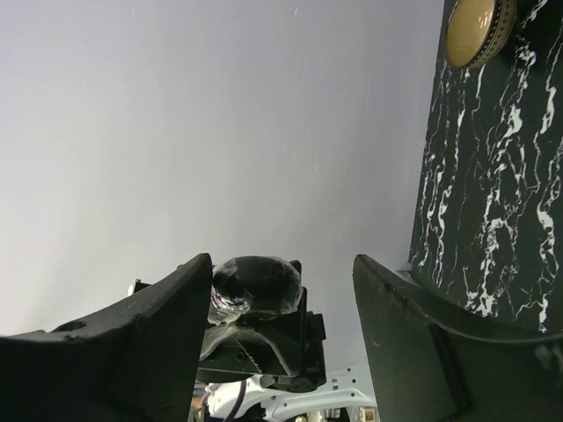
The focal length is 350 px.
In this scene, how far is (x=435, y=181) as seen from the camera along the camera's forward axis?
2.138ft

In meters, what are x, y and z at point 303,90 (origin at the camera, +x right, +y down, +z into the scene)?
(0.036, -0.251, 0.692)

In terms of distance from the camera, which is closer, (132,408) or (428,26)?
(132,408)

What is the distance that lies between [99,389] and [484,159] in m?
0.574

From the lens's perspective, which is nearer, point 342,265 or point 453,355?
point 453,355

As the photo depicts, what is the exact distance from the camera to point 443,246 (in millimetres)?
614

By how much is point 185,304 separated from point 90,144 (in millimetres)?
694

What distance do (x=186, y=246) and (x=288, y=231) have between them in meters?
0.222

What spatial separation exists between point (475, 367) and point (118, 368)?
6.3 cm

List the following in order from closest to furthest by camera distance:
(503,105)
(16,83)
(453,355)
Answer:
(453,355) < (503,105) < (16,83)

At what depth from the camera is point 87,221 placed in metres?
0.715

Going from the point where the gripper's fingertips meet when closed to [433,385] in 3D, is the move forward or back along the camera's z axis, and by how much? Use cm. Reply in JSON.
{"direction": "back", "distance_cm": 8.1}

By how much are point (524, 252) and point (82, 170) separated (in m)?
0.770

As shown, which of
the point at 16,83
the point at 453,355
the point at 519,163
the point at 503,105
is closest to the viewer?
the point at 453,355

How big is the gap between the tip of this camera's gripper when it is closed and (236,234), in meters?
0.610

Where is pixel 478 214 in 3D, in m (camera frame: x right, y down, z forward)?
(0.297, 0.000, 0.523)

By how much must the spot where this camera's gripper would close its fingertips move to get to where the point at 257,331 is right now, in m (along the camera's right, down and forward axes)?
(-0.012, 0.041, 0.028)

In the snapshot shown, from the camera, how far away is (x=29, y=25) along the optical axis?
0.620 meters

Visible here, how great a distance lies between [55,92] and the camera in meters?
0.650

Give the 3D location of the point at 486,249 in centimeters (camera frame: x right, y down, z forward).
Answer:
(29.7, 5.1, 50.3)

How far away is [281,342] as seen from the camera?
195 millimetres

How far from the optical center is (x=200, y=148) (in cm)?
70.0

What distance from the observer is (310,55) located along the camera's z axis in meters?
0.677

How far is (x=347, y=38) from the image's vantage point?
2.218 ft

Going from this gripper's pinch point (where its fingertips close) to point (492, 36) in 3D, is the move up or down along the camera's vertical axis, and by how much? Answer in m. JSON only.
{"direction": "up", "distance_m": 0.243}

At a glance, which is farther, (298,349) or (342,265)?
(342,265)

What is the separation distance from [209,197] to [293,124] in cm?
23.1
